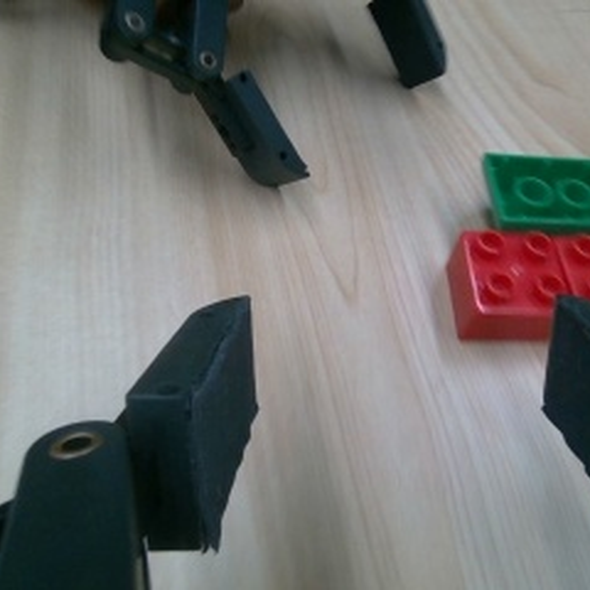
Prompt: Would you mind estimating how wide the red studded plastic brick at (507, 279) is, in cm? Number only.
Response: 3.6

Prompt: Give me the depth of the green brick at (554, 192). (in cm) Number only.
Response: 19.4

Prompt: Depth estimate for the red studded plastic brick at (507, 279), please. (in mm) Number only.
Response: 163

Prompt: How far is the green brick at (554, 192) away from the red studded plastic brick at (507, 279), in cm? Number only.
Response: 5.2

